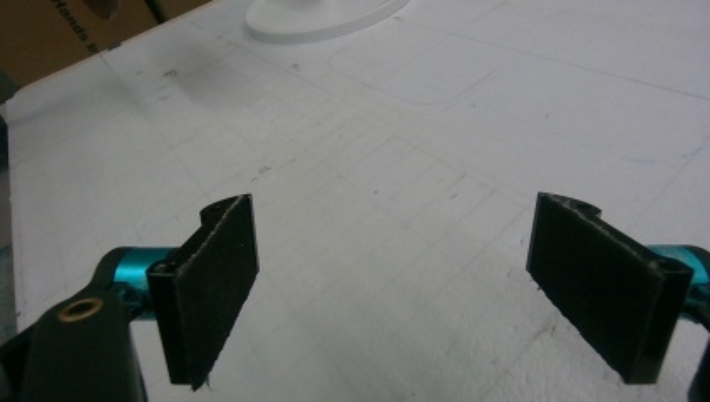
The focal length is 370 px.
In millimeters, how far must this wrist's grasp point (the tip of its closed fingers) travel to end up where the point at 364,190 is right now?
105

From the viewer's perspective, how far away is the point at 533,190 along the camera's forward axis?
19.1 centimetres

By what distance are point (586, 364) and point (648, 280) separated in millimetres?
90

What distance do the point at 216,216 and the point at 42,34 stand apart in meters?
1.84

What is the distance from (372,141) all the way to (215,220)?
175 mm

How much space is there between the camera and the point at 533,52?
27.9cm

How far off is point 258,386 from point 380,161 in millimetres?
141

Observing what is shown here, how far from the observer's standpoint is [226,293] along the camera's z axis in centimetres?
8.1

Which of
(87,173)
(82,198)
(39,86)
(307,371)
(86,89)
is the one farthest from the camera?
(39,86)

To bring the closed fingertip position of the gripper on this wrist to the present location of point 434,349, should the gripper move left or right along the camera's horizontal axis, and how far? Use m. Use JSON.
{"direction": "right", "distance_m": 0.024}

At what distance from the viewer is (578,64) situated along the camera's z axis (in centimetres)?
25.7

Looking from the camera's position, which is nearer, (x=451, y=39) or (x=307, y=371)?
(x=307, y=371)

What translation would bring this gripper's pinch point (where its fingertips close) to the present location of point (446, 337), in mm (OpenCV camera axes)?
(29, 50, 38)

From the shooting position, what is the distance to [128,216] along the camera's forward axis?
0.807 ft

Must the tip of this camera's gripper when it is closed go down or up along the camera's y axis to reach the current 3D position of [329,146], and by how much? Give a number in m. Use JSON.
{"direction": "up", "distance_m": 0.044}

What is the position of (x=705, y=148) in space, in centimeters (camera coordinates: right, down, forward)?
(18.1, -2.7, 18.7)

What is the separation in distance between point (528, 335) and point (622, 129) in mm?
141

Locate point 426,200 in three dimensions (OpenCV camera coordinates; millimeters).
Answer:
(40, 0, 202)

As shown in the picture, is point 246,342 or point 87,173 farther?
point 87,173

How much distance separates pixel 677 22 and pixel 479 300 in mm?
276

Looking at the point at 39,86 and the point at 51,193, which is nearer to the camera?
the point at 51,193

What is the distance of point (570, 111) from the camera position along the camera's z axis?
22.6 centimetres

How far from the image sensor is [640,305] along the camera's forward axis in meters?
0.07

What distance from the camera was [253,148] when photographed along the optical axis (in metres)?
0.27

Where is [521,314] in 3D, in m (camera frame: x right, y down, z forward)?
(0.069, 0.047, 0.150)

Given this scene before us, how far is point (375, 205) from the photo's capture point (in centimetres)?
20.7

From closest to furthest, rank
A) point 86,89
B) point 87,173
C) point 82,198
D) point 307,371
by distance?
point 307,371 → point 82,198 → point 87,173 → point 86,89
